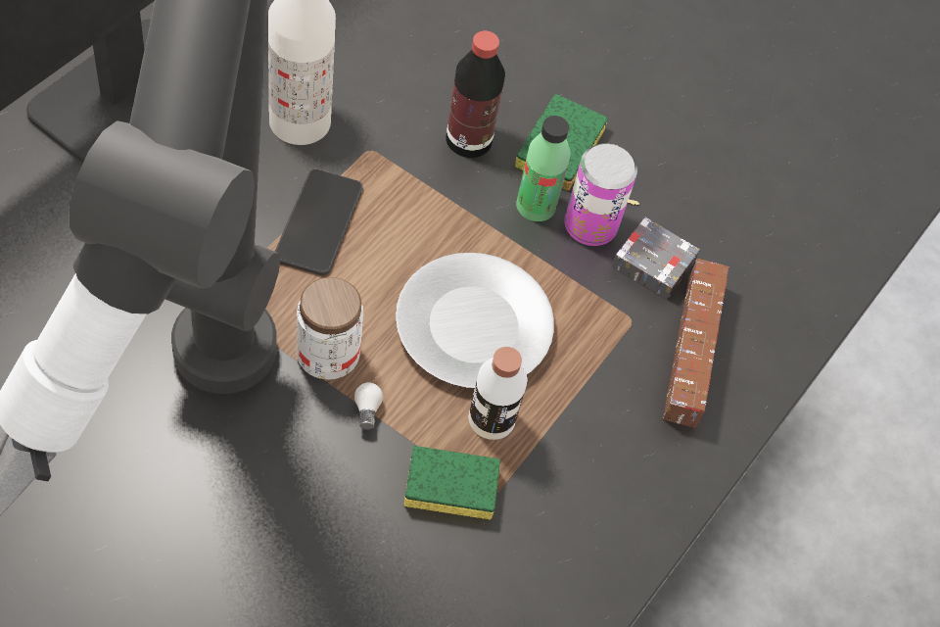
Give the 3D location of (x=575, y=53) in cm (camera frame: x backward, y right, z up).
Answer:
(-192.7, 13.8, 34.1)

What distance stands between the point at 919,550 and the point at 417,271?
112.4 centimetres

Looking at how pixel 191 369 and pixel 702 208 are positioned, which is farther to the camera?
pixel 702 208

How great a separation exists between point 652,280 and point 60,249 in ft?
2.251

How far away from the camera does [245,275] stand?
146.1cm

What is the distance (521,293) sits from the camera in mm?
1705

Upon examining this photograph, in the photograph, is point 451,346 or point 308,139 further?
point 308,139

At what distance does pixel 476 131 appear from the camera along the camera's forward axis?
5.819 ft

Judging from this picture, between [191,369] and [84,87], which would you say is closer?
[191,369]

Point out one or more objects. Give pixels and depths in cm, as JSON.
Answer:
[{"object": "box", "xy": [696, 344], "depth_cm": 165.7}]

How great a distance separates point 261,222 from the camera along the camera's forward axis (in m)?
1.731

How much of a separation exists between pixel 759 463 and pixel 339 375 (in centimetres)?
103.3

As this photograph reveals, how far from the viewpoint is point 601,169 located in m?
1.673

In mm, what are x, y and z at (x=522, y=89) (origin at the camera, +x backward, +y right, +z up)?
(-1884, 67, 287)

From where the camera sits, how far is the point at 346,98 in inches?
72.62

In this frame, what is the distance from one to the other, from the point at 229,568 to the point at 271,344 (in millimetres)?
251

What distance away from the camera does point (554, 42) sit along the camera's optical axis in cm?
193.3

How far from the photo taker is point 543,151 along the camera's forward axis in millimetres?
1676
